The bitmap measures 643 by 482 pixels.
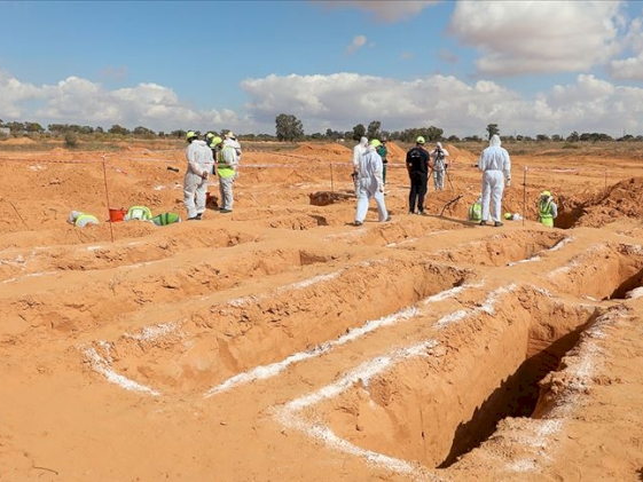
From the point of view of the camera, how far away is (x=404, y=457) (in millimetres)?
4620

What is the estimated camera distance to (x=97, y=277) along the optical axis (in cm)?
669

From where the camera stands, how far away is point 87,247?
880 centimetres

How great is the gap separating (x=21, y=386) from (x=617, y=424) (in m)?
4.86

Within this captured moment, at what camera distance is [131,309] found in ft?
21.6

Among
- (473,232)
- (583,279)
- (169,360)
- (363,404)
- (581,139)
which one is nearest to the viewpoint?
(363,404)

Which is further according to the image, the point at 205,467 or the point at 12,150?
the point at 12,150

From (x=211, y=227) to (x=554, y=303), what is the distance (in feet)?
20.7

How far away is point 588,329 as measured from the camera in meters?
5.69

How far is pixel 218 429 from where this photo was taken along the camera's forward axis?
3.90 meters

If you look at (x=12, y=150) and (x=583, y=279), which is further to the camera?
(x=12, y=150)

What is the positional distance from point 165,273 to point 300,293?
6.17ft

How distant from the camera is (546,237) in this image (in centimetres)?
1019

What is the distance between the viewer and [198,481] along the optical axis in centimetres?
339

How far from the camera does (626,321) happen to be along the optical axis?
5.75m

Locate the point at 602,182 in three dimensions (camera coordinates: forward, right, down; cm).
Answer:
(2385, 1295, -270)

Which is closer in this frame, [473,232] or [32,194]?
[473,232]

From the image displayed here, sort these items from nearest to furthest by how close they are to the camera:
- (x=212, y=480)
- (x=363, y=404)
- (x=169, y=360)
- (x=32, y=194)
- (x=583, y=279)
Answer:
(x=212, y=480), (x=363, y=404), (x=169, y=360), (x=583, y=279), (x=32, y=194)

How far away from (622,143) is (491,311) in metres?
57.0

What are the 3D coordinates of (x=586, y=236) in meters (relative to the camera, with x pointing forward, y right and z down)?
(9.79, 5.01, -0.09)

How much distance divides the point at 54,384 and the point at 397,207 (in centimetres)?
1179

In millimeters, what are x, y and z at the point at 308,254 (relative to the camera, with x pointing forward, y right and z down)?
(8652, -204, 226)

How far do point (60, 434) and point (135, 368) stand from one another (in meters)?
1.32
